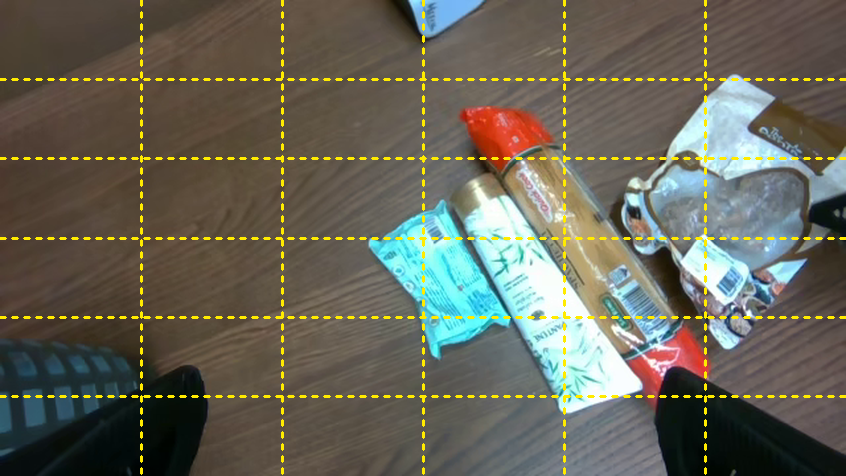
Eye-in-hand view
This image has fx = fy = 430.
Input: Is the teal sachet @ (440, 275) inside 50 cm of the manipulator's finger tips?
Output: Yes.
